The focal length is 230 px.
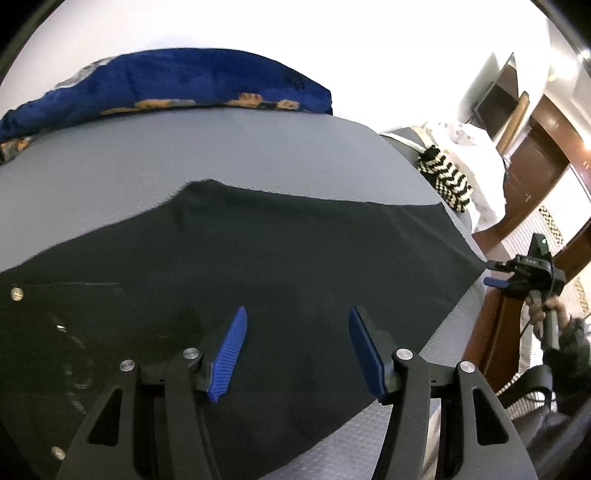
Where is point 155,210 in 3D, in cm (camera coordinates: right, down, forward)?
(-13.2, -3.6, 18.4)

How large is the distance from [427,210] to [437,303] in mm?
245

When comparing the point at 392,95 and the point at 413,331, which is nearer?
the point at 413,331

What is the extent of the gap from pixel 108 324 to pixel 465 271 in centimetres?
51.3

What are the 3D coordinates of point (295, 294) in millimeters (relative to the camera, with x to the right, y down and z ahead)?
(0, 41, 201)

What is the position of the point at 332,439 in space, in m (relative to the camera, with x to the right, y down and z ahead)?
(0.029, 0.150, 0.130)

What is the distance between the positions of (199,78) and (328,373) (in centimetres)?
46.1

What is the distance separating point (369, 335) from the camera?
88mm

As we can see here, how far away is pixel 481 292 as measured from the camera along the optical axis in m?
0.341

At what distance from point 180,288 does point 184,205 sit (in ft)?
0.266

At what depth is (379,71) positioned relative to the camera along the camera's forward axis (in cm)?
54.6

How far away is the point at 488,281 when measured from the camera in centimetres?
33.7

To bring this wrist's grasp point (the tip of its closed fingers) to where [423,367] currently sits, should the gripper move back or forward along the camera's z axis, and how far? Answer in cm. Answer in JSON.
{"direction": "back", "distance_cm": 6.7}

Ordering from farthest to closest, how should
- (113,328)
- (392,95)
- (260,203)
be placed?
1. (392,95)
2. (260,203)
3. (113,328)

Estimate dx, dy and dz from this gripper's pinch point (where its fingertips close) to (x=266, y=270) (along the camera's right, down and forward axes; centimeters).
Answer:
(-2.6, -1.6, 7.3)

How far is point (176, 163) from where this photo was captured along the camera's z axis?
0.242 metres

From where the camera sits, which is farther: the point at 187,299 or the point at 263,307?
the point at 263,307

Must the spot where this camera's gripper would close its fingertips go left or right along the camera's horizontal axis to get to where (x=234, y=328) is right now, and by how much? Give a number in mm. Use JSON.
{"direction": "left", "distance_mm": 28}

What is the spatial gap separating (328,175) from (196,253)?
247mm

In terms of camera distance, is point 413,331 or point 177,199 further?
point 413,331

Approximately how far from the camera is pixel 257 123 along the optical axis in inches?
14.81

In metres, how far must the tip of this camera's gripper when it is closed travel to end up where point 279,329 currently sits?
0.056

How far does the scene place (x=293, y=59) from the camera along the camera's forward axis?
1.405 feet

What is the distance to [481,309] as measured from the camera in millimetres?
308

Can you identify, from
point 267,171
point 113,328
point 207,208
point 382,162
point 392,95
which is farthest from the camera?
point 392,95

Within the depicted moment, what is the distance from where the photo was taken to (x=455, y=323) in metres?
0.257

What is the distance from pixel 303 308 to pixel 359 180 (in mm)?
276
